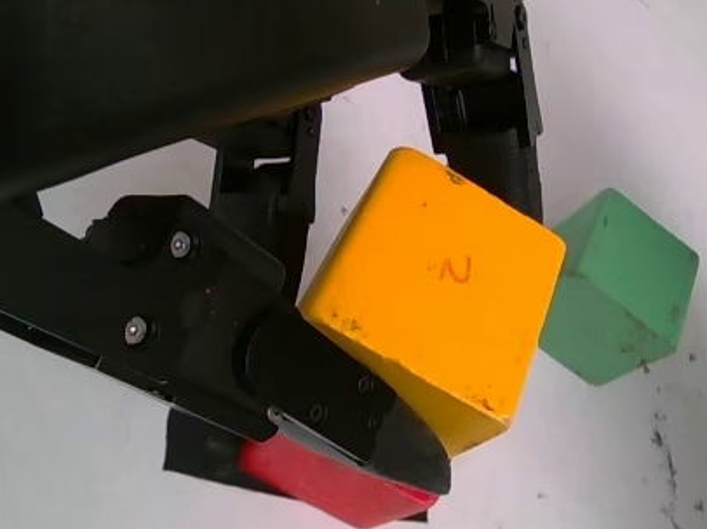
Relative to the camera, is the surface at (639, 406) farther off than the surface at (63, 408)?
Yep
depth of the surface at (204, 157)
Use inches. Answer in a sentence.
The surface at (204, 157) sits 10.4 inches from the camera.
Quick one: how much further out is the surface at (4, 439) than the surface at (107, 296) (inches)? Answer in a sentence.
Compared with the surface at (107, 296), the surface at (4, 439) is farther from the lens by 4.7 inches.
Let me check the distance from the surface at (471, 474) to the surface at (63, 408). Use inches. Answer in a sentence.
The distance from the surface at (471, 474) to the surface at (63, 408) is 5.5 inches.
